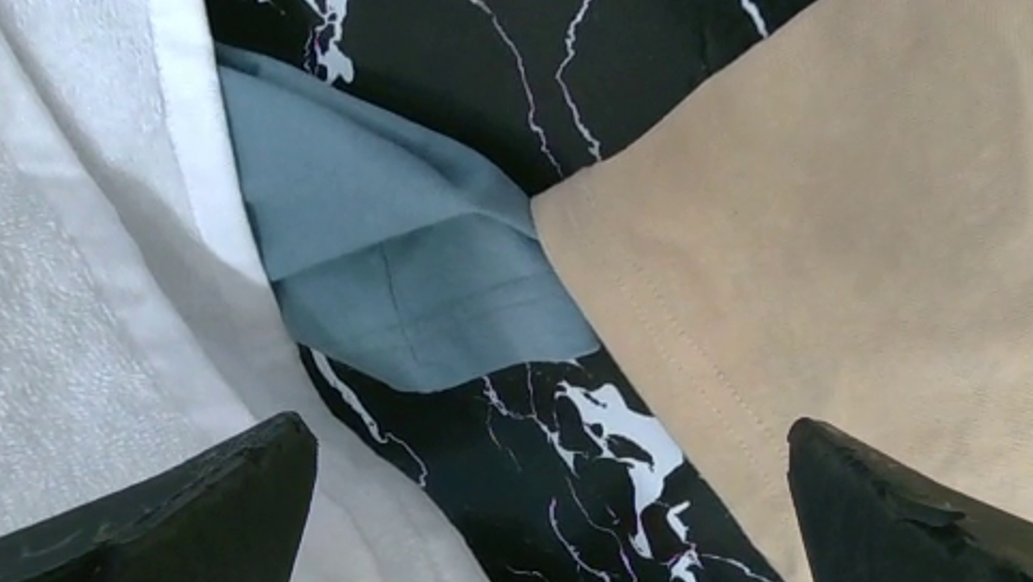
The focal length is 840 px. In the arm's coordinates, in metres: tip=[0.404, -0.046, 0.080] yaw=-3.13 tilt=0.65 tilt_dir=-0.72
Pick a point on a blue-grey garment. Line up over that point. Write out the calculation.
Blue-grey garment: at (409, 268)
Spot straight below the gripper: (685, 311)
Error right in the picture ≈ -0.081 m
Error up in the picture ≈ -0.004 m
Picture right, in the arm's axes = (cos(yaw), sin(yaw)) = (cos(-3.13), sin(-3.13)) = (-1.000, -0.012)
Picture up, in the arm's axes = (-sin(yaw), cos(yaw)) = (0.012, -1.000)
Move = error right · picture right + error up · picture up = -0.081 · (-1.000, -0.012) + (-0.004) · (0.012, -1.000) = (0.081, 0.005) m
Goal = tip + move = (0.404, -0.046) + (0.081, 0.005) = (0.485, -0.041) m
Length of the move = √(0.081² + 0.005²) = 0.081 m
Lined up already (within 0.02 m)? 0.081 ≥ 0.02, so no
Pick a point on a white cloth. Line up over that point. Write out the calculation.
White cloth: at (80, 330)
Spot straight below the gripper: (685, 311)
Error right in the picture ≈ -0.126 m
Error up in the picture ≈ -0.007 m
Picture right, in the arm's axes = (cos(yaw), sin(yaw)) = (cos(-3.13), sin(-3.13)) = (-1.000, -0.012)
Picture up, in the arm's axes = (-sin(yaw), cos(yaw)) = (0.012, -1.000)
Move = error right · picture right + error up · picture up = -0.126 · (-1.000, -0.012) + (-0.007) · (0.012, -1.000) = (0.126, 0.009) m
Goal = tip + move = (0.404, -0.046) + (0.126, 0.009) = (0.530, -0.037) m
Length of the move = √(0.126² + 0.009²) = 0.126 m
Lined up already (within 0.02 m)? 0.126 ≥ 0.02, so no
